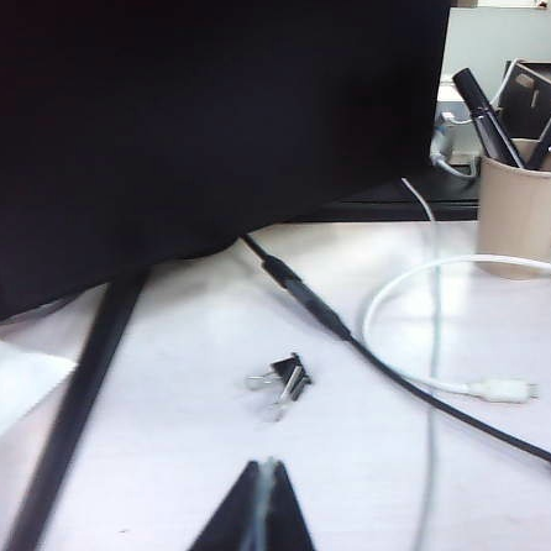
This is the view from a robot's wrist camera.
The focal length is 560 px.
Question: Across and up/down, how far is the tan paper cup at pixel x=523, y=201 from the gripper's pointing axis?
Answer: 15.1 centimetres right / 8.3 centimetres down

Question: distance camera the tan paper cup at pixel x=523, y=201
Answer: 40.6 centimetres

